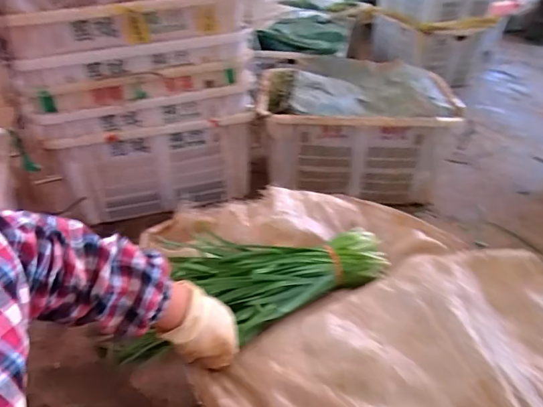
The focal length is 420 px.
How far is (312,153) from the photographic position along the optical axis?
4.314 feet

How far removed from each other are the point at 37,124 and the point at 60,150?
0.09 metres

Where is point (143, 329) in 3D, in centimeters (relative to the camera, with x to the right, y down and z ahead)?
(-13.2, 13.0, 43.2)

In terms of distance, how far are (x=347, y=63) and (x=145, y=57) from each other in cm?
76.6

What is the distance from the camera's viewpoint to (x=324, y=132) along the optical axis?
4.126ft

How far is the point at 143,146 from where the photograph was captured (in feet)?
4.01

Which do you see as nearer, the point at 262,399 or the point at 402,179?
the point at 262,399

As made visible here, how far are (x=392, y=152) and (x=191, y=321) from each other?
37.98 inches

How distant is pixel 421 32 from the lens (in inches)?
79.36

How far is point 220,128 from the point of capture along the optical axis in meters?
1.27

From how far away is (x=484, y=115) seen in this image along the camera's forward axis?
1.92m

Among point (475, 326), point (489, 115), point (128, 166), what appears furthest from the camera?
point (489, 115)

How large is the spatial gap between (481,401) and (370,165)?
0.91 meters

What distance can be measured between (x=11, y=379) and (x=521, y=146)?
1.86 m

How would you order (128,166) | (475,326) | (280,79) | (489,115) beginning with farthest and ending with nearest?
1. (489,115)
2. (280,79)
3. (128,166)
4. (475,326)

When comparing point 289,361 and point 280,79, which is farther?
point 280,79

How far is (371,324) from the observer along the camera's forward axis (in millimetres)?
585

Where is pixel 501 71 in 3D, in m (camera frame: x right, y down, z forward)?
(1.236, -0.712, 2.257)

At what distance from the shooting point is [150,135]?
3.972 feet

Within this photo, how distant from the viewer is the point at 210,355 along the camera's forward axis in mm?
515

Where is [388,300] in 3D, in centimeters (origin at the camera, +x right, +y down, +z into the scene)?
(17.0, 14.1, 61.3)

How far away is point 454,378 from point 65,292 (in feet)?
1.47

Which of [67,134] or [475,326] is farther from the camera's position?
[67,134]
